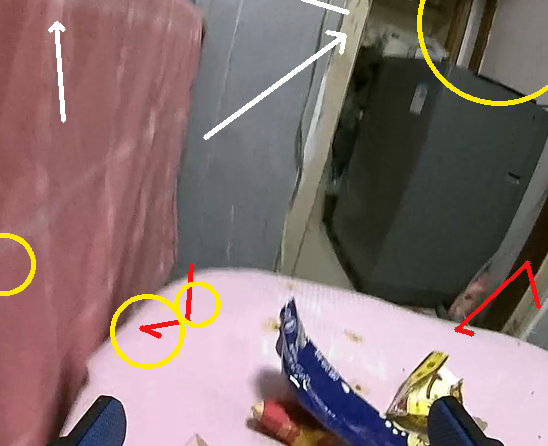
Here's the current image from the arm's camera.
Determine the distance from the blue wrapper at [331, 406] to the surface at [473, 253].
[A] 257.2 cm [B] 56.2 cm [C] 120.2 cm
C
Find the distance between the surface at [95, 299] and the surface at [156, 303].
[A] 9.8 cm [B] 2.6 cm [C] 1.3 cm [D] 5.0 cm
D
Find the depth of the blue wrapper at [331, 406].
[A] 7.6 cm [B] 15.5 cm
B
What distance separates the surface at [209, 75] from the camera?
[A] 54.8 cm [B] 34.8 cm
A
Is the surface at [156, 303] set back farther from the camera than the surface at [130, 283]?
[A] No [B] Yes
A
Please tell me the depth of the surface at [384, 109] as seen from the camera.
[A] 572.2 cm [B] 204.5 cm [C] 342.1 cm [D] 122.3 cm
D
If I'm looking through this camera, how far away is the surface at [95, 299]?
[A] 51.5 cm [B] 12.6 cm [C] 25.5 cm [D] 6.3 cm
C
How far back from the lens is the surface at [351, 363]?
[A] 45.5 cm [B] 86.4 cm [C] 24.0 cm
C
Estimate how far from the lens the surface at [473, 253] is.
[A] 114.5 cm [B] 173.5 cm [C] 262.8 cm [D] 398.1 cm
A
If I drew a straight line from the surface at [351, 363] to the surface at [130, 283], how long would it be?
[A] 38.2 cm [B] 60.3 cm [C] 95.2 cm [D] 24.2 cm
D
